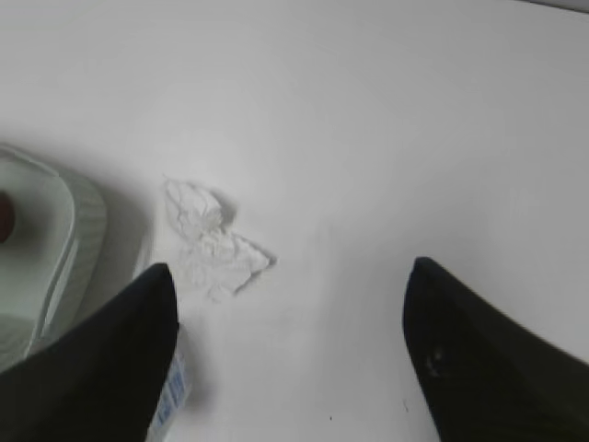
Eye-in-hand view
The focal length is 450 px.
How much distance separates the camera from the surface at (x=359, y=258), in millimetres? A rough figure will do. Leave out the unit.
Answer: 366
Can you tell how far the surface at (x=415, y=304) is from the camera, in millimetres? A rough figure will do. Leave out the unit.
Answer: 112
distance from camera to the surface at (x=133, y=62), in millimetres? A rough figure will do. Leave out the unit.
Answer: 370
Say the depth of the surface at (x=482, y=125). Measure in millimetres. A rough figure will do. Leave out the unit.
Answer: 366
